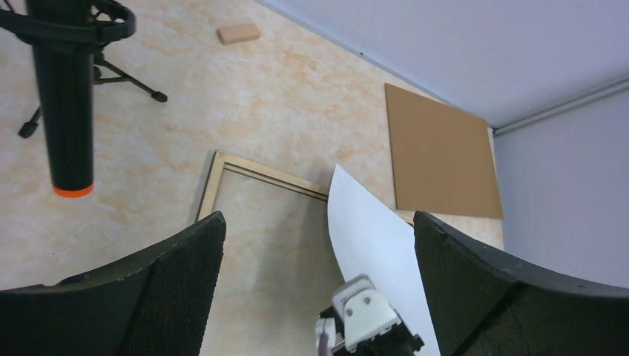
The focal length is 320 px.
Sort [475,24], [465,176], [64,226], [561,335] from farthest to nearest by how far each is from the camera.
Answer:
1. [465,176]
2. [475,24]
3. [64,226]
4. [561,335]

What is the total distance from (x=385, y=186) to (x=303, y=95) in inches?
10.01

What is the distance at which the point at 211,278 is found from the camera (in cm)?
12.7

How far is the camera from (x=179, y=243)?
101 mm

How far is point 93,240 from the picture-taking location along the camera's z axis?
0.397 m

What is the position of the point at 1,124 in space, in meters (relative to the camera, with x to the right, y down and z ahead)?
(-0.378, -0.064, 0.377)

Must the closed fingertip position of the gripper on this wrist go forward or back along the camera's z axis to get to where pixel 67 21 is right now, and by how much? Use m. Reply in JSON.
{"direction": "forward", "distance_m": 0.058}

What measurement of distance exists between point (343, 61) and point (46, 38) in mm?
571

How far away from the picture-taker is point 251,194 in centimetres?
52.0

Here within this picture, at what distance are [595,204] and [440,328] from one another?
0.901 m

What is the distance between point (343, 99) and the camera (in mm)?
678

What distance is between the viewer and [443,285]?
0.112 meters

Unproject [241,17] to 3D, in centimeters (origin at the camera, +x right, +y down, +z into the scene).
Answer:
(-14.6, -29.8, 59.2)

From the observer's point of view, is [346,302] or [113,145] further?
[113,145]

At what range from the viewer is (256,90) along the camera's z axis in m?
0.572

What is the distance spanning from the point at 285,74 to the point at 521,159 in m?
0.756

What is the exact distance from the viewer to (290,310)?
0.508 meters

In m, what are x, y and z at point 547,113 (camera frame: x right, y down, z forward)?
(0.645, -0.182, 0.901)

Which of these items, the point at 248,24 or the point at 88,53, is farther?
the point at 248,24

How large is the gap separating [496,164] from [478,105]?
21.1 centimetres

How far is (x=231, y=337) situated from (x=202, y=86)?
0.387 meters

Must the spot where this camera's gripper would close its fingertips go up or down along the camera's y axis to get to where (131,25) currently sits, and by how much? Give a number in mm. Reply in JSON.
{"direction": "up", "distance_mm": 133}

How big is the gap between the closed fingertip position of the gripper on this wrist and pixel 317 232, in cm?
42.7

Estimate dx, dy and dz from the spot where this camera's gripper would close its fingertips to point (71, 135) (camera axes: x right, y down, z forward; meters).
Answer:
(-0.208, -0.055, 0.116)

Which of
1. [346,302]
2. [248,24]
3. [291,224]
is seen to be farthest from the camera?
[248,24]

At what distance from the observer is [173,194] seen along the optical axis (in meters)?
0.458

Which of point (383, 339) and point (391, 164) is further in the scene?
point (391, 164)
